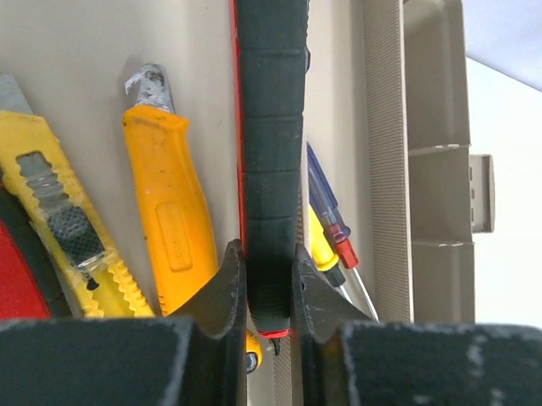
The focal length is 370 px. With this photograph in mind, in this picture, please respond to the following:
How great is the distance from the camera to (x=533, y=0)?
397 mm

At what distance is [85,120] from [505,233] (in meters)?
0.600

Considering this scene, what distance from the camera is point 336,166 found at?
0.287 m

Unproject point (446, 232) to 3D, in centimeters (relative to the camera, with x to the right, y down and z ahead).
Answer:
(18.9, 3.1, 38.8)

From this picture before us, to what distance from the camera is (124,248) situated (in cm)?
16.6

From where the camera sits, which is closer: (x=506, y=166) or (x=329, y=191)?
(x=329, y=191)

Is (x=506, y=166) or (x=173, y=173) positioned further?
(x=506, y=166)

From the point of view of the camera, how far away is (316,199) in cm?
26.4

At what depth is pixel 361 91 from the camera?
29.9cm

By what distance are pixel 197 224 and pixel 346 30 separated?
0.218 meters

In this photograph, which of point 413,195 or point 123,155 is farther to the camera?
point 413,195

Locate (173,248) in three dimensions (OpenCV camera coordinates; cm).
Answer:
(-4.2, 2.0, 15.9)

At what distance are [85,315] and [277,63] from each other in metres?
0.131

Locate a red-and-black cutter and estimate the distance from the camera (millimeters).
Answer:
(271,122), 89 millimeters

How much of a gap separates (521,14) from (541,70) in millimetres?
163

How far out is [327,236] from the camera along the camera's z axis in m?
0.270

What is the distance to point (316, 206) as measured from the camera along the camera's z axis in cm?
26.5

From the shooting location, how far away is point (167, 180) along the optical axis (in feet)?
0.516
